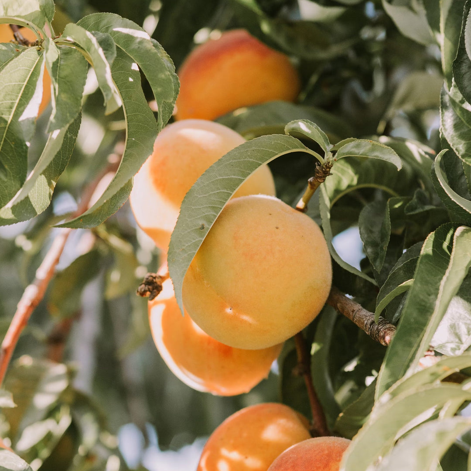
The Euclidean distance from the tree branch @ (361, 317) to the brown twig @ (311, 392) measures 8.5 cm.
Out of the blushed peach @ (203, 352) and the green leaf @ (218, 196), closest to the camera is the green leaf.
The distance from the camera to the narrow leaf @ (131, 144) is 32.7 cm.
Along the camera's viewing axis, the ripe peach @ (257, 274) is 32.9 cm out.
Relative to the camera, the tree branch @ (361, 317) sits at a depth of 33.5 cm.
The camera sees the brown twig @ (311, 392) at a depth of 40.5 cm.
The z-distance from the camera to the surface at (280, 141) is 33.2 cm.
